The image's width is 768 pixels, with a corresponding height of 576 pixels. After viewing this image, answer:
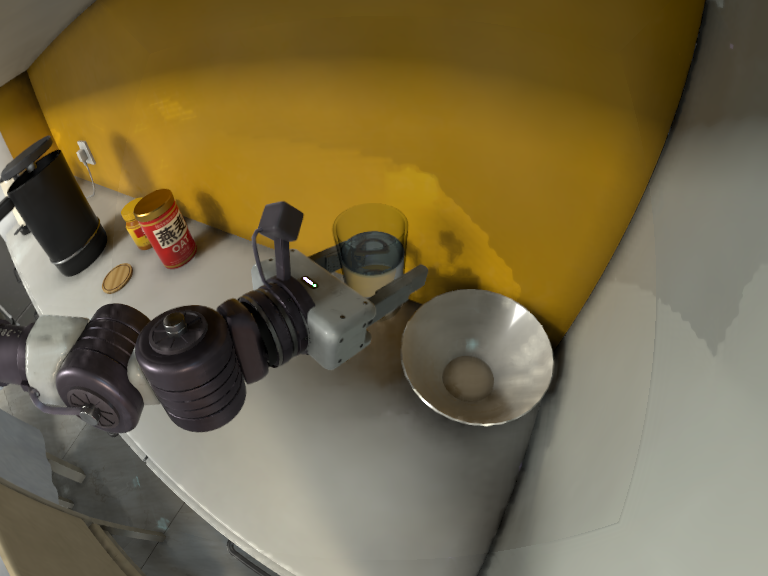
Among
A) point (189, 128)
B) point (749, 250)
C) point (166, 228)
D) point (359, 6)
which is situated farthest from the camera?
point (166, 228)

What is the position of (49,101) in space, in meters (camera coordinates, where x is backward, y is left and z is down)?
(-0.644, 1.119, -0.624)

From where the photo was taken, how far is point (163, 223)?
1.616ft

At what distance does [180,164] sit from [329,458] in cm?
55.1

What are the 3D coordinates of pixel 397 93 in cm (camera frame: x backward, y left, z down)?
(-28.5, -1.2, -17.9)

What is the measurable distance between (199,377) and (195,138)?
17.42 inches

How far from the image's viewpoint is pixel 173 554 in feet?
3.10

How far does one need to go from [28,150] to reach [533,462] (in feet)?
3.31

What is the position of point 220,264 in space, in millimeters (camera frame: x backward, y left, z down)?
(-564, 288, -41)

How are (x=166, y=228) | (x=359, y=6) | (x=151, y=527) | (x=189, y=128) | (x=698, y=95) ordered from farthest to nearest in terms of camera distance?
(x=151, y=527), (x=166, y=228), (x=189, y=128), (x=359, y=6), (x=698, y=95)

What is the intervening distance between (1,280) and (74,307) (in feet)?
3.33

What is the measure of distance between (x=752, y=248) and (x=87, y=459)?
7.183ft

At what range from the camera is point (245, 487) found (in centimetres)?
32.9

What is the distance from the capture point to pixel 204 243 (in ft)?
1.98

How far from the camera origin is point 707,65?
0.393 feet

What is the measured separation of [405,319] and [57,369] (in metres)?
0.41

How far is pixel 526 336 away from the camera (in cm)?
39.2

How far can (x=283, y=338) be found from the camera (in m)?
0.24

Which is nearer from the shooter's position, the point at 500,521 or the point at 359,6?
the point at 359,6

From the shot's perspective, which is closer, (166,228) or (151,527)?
(166,228)

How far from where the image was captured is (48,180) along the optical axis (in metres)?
0.43

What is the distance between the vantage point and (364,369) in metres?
0.43

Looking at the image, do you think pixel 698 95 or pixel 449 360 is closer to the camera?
pixel 698 95
